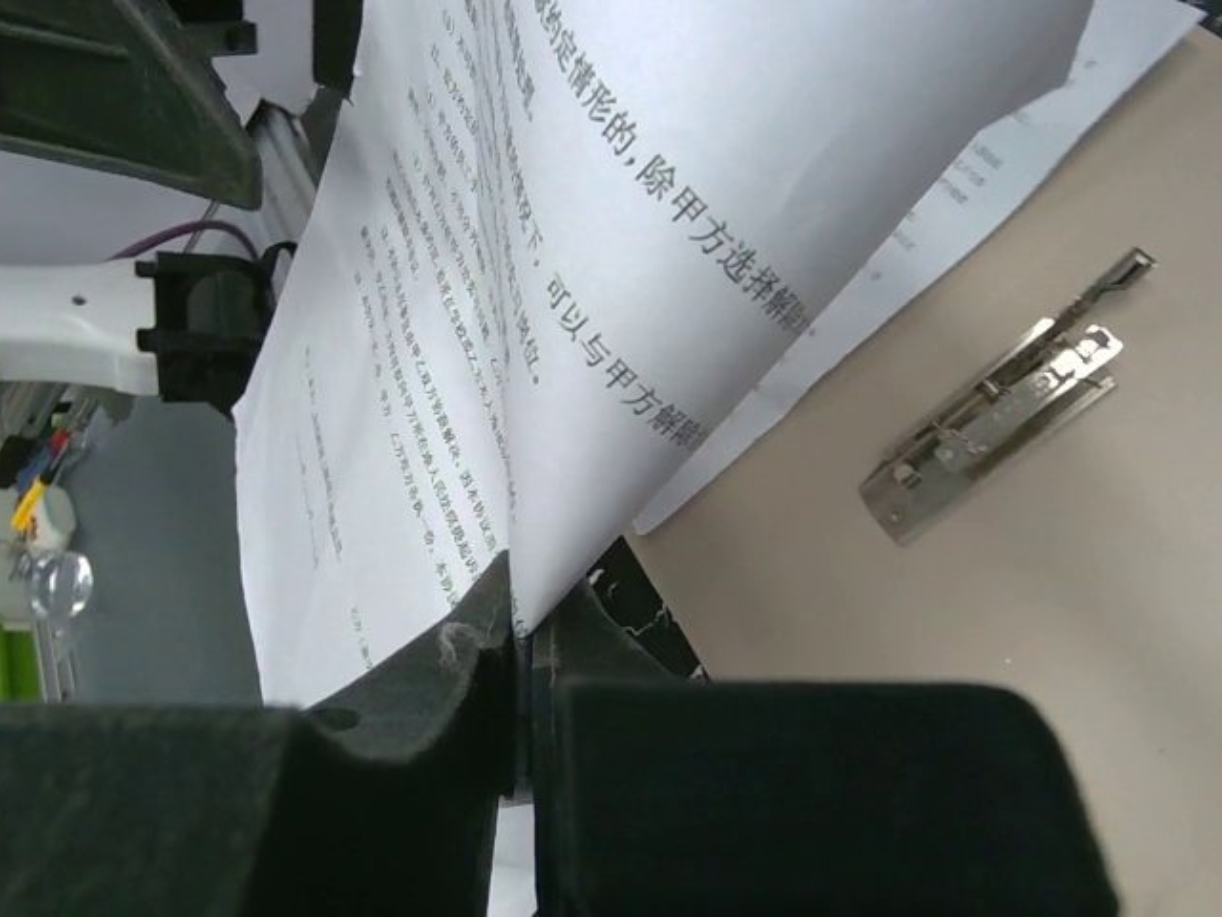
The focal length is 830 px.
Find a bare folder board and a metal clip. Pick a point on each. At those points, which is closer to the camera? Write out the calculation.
Bare folder board: at (1146, 581), depth ≈ 28.1 cm
Metal clip: at (1045, 381), depth ≈ 31.0 cm
Comparison: 28.1 < 31.0
Closer to the camera: bare folder board
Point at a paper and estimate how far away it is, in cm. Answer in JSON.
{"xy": [1056, 123], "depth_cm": 31.6}
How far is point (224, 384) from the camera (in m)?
0.476
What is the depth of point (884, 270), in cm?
35.3
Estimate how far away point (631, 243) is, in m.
0.082
